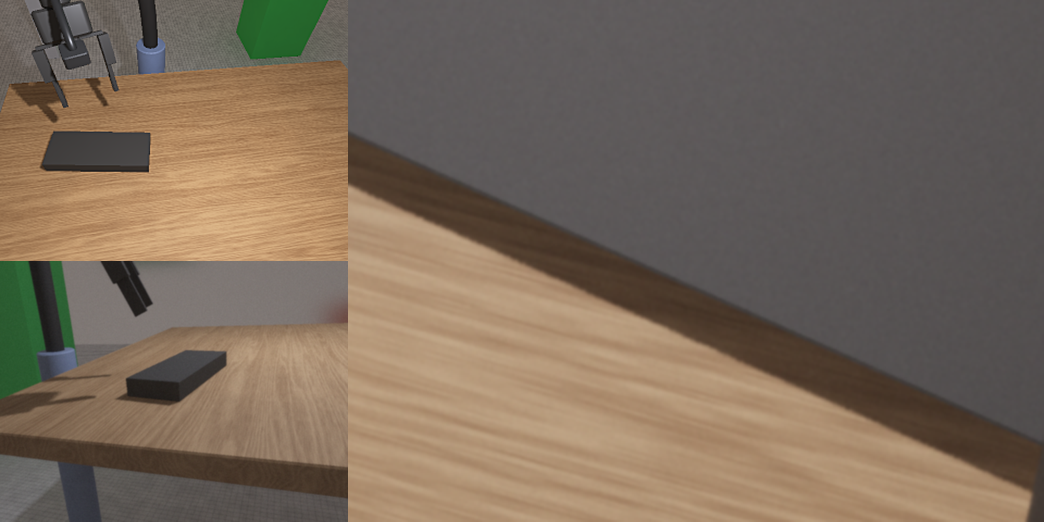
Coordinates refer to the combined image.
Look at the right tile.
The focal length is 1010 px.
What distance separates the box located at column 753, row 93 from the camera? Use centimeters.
19.7 cm.

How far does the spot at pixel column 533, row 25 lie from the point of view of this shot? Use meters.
0.196 m.

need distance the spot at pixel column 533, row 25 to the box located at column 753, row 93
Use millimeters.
45 mm.

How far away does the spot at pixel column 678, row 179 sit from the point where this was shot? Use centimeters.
19.8 cm.

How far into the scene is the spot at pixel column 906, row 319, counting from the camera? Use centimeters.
20.0 cm.

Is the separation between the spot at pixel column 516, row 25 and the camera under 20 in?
Yes.

